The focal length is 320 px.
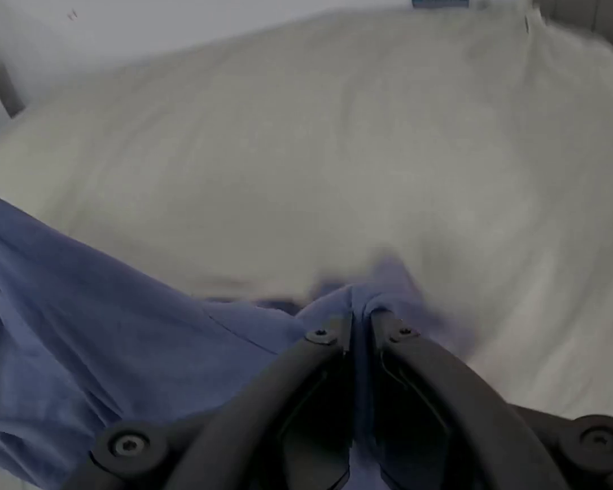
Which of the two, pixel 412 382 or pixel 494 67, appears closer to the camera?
pixel 412 382

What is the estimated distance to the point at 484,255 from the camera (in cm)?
25.6

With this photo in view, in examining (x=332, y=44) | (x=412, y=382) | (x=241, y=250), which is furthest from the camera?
(x=332, y=44)

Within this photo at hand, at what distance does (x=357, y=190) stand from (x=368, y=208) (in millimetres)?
27

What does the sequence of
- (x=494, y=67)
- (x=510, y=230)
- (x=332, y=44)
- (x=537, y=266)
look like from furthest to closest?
(x=332, y=44) > (x=494, y=67) > (x=510, y=230) > (x=537, y=266)

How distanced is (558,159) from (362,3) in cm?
78.7

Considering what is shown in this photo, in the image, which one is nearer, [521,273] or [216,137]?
[521,273]

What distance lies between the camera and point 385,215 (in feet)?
1.013

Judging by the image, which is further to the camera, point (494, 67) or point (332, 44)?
point (332, 44)

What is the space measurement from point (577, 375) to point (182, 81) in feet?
2.674

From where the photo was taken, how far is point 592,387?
0.169m

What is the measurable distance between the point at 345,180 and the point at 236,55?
1.730 feet

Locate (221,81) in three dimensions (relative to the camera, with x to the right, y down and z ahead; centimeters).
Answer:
(-18.2, -31.4, 57.3)

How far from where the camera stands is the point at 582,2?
0.351m

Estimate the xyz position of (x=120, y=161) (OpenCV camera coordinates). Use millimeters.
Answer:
(-320, -122, 481)

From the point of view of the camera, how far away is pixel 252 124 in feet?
1.475

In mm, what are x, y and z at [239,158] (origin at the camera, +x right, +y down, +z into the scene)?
(-91, -111, 412)

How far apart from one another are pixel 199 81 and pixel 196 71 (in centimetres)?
8.0

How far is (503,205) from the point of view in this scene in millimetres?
273

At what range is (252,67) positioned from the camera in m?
0.585

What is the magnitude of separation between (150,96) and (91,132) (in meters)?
0.159

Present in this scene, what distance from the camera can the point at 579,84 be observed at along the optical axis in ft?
1.064

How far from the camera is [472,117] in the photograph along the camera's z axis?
1.143 ft
